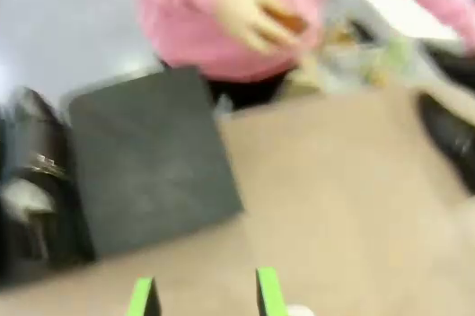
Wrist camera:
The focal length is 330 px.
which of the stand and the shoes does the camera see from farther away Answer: The stand
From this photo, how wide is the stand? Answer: 0.211 metres
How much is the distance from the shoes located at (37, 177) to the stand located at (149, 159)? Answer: 0.158 metres
